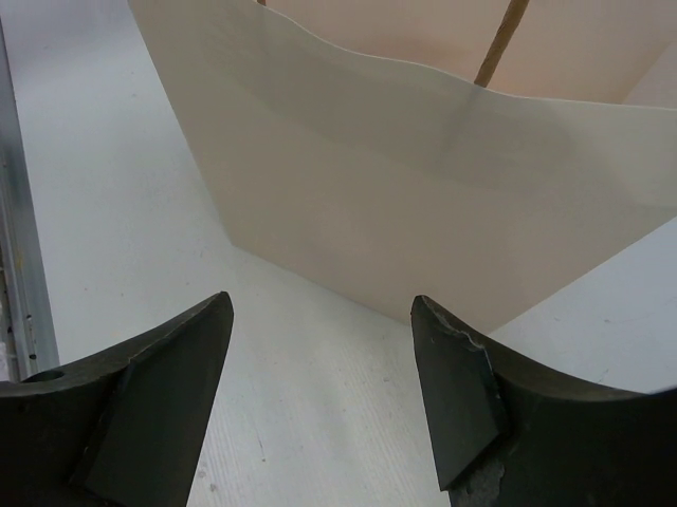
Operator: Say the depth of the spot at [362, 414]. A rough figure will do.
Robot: Approx. 38 cm.
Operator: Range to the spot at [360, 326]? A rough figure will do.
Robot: Approx. 41 cm.
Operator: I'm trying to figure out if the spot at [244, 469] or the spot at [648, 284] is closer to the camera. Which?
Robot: The spot at [244, 469].
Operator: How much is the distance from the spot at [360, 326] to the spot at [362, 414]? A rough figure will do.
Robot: Approx. 8 cm.
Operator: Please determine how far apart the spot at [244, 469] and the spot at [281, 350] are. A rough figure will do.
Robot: Approx. 11 cm.
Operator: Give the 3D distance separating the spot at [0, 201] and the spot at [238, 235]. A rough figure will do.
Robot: Approx. 28 cm.
